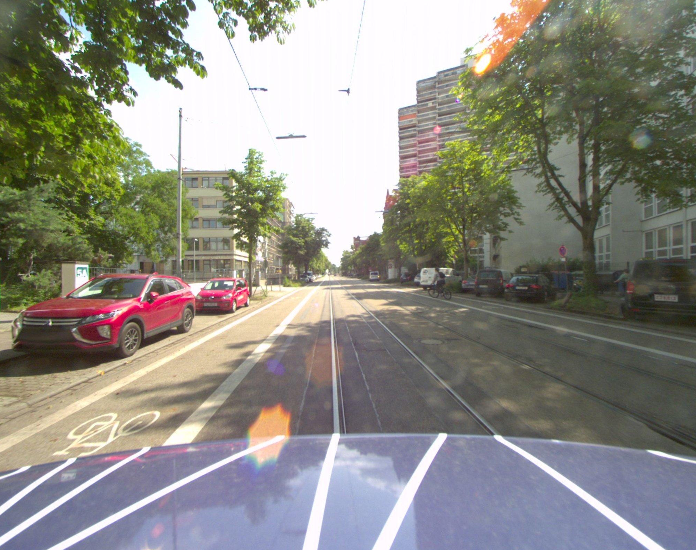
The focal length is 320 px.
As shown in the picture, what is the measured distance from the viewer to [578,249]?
31.3 m

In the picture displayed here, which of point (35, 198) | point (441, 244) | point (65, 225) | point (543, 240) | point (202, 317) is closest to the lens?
point (202, 317)

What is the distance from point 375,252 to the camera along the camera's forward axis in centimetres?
7039

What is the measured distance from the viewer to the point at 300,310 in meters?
14.3

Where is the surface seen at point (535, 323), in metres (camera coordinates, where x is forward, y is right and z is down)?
(10.18, 5.87, 1.52)

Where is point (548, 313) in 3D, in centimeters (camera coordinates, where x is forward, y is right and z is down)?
(1254, 773, 147)

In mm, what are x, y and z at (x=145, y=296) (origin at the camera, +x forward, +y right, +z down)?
(7025, -4633, 477)

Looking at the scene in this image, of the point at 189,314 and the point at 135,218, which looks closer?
the point at 189,314

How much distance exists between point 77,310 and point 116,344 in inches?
40.0

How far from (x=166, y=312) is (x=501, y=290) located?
17152 mm

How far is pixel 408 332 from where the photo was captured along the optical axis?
8771 mm

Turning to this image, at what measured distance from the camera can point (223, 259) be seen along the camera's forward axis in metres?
59.7

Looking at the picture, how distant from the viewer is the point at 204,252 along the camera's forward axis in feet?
192

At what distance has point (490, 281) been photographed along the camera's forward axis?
1892cm

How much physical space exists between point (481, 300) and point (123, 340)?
1690 cm

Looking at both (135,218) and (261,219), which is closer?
(261,219)

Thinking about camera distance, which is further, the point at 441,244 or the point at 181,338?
the point at 441,244

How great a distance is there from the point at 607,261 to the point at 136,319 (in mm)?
37343

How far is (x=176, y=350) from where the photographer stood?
7.22 metres

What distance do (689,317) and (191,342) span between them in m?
13.3

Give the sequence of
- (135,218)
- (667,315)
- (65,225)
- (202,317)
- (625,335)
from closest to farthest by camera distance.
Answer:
1. (625,335)
2. (667,315)
3. (202,317)
4. (65,225)
5. (135,218)

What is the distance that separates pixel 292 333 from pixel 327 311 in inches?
190

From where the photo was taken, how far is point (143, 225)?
23.5 meters
